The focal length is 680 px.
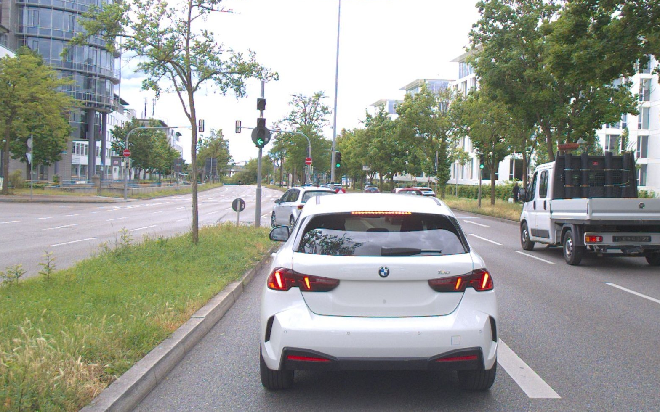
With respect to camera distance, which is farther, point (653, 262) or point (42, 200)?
point (42, 200)

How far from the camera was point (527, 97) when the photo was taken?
97.1 ft

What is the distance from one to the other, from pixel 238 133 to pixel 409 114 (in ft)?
50.5

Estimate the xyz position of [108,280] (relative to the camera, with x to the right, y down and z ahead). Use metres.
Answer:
(-3.03, 0.97, 9.52)

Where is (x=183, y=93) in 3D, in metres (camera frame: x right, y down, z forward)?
(-3.00, -2.20, 14.02)

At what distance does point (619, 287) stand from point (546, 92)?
19.3 metres

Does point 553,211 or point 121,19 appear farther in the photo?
point 553,211

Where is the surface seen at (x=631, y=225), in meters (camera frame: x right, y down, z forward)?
(5.58, 0.34, 12.32)

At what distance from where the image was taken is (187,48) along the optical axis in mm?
13519

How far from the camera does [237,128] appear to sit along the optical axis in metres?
56.4

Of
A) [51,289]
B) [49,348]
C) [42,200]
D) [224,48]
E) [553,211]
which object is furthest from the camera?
[42,200]

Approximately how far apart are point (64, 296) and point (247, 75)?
7193 mm

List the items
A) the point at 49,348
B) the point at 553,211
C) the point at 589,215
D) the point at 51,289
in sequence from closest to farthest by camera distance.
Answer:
1. the point at 49,348
2. the point at 51,289
3. the point at 589,215
4. the point at 553,211

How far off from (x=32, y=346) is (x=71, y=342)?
15.5 inches

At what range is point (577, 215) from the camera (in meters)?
13.8

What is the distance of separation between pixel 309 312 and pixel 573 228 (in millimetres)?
11546

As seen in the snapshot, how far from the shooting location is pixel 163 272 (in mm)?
10553

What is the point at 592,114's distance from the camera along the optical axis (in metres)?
29.2

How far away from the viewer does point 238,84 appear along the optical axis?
13.0 meters

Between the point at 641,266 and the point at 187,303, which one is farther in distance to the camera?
the point at 641,266

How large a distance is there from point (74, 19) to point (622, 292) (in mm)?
10958

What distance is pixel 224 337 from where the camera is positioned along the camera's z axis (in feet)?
23.8

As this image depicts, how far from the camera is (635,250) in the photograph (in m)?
12.6
